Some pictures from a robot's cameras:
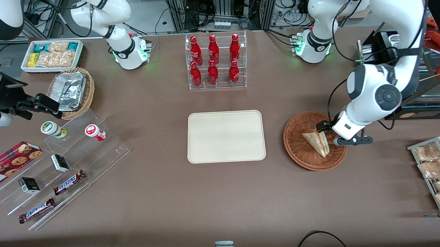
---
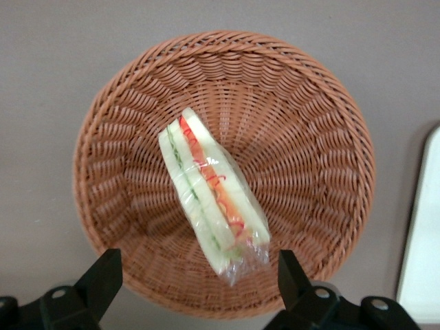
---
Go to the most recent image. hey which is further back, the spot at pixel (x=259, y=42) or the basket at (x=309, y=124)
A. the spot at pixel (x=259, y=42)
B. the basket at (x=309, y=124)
B
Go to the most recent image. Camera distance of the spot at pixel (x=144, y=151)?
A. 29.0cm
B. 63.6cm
A
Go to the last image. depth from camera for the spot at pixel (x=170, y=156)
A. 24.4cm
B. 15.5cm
A
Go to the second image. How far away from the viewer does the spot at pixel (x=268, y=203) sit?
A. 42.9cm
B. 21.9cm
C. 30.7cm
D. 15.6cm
C
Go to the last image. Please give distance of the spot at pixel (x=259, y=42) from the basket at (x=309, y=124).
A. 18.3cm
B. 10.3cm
B
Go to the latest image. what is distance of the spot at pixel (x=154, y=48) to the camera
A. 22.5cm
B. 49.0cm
A
